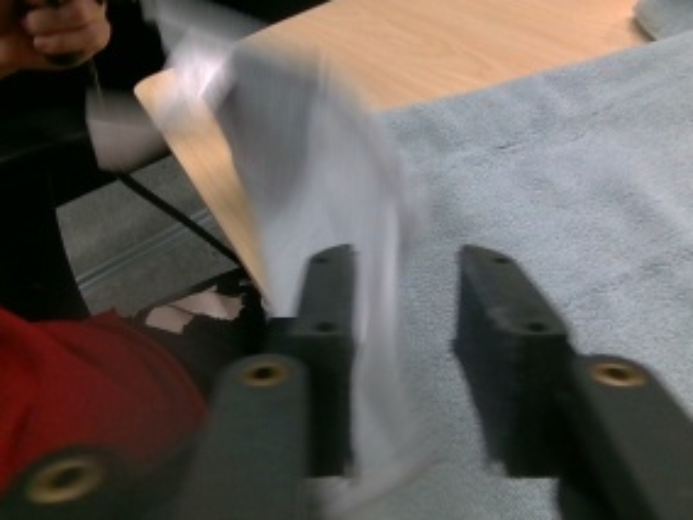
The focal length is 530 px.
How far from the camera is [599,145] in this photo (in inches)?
12.86

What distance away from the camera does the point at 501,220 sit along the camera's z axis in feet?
0.995

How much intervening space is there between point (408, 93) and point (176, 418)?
11.86 inches

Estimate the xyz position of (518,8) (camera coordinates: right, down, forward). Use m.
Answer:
(0.166, -0.242, 0.503)

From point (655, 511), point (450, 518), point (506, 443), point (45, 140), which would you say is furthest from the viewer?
point (45, 140)

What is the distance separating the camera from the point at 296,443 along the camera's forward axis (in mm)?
58

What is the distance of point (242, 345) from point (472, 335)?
11.21 inches

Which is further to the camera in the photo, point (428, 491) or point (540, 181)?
point (540, 181)

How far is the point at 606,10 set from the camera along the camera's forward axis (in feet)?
1.513

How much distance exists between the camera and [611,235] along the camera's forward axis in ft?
0.908

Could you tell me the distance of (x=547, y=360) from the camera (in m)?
0.072

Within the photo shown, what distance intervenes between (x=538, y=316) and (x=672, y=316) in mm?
200

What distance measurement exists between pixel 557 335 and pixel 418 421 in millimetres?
168

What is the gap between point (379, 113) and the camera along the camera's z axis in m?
0.413

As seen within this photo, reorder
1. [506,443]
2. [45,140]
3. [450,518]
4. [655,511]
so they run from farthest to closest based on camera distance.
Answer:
1. [45,140]
2. [450,518]
3. [506,443]
4. [655,511]

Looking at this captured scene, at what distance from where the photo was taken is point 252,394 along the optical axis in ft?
0.223

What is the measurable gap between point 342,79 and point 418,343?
30.7cm

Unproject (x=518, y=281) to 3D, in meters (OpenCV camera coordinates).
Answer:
(0.029, 0.004, 0.090)

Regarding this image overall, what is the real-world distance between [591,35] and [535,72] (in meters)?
0.072

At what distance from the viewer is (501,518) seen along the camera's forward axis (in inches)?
7.65

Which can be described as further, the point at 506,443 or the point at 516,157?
the point at 516,157

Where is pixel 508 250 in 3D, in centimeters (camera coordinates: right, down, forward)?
(8.8, -0.5, 28.6)
